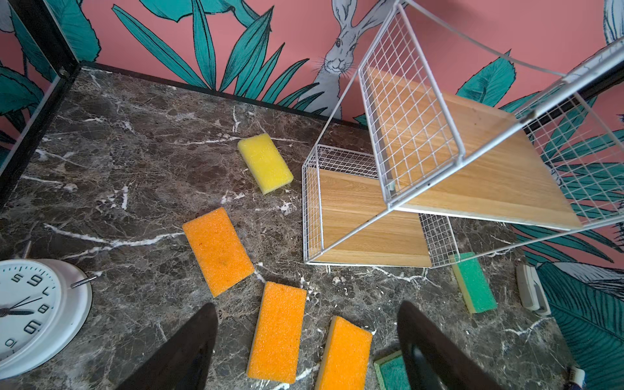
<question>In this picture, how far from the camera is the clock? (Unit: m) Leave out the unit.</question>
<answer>0.237</answer>
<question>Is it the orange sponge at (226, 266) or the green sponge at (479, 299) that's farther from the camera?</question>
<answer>green sponge</answer>
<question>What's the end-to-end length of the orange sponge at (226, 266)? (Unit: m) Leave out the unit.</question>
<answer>0.114</answer>
